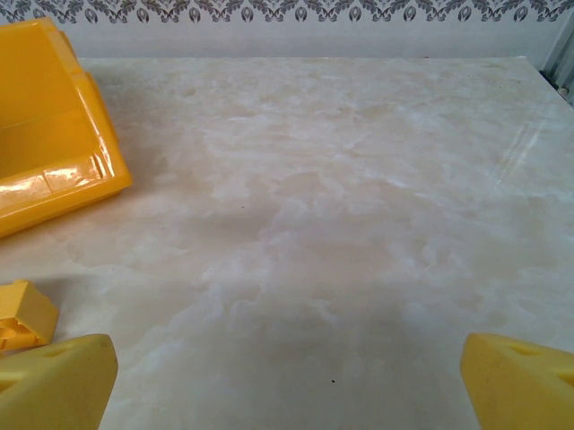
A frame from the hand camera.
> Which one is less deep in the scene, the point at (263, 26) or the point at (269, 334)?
The point at (269, 334)
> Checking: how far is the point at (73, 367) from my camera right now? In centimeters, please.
7.6 centimetres
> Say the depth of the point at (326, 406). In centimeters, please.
16.3 centimetres
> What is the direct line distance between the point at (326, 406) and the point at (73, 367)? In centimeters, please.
12.1 centimetres
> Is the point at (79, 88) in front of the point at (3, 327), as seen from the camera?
No
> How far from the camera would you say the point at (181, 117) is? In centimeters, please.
32.7 centimetres
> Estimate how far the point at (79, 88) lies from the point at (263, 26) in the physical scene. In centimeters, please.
24.8 centimetres
